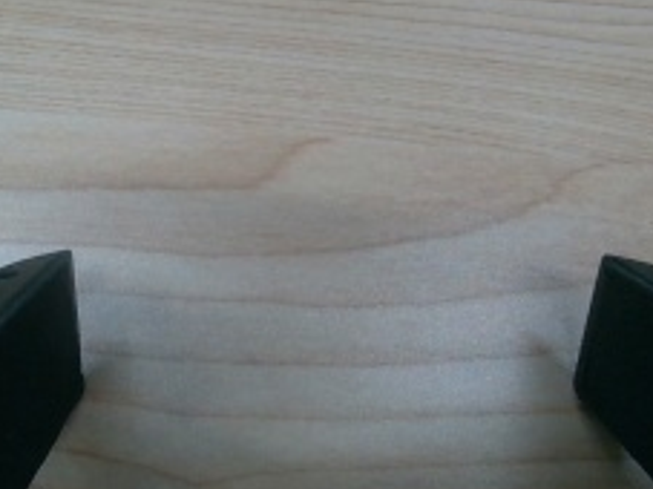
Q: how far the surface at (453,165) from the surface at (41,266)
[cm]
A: 10.0 cm.
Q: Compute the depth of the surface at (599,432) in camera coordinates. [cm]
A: 12.9 cm.
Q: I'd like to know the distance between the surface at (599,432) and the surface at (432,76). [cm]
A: 9.3 cm.
